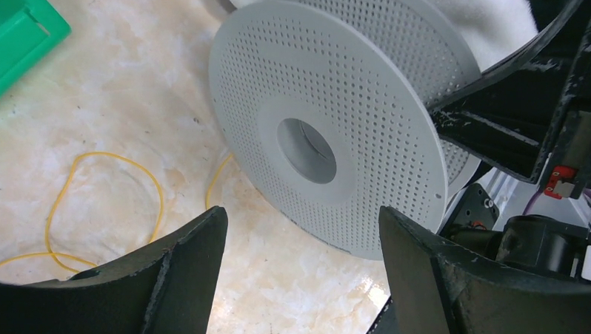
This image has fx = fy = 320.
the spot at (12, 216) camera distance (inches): 9.6
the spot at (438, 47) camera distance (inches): 7.1
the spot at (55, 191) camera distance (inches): 10.1
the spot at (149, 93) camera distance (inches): 11.4
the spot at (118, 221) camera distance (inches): 10.7
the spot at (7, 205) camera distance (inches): 9.5
